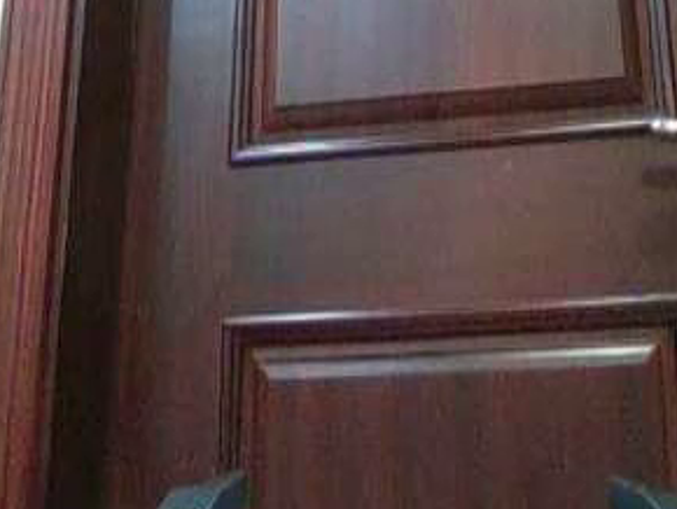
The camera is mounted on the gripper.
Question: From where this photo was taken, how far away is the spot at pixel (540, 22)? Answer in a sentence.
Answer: In this image, the depth of the spot at pixel (540, 22) is roughly 751mm.

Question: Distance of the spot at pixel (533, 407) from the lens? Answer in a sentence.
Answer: By my estimate, the spot at pixel (533, 407) is 682mm from the camera.

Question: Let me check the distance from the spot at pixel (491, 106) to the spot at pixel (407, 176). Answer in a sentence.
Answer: In the real scene, the spot at pixel (491, 106) and the spot at pixel (407, 176) are separated by 98mm, point to point.

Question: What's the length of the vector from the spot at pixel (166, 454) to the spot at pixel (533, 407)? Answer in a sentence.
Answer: Measured in 3D, the distance from the spot at pixel (166, 454) to the spot at pixel (533, 407) is 348mm.

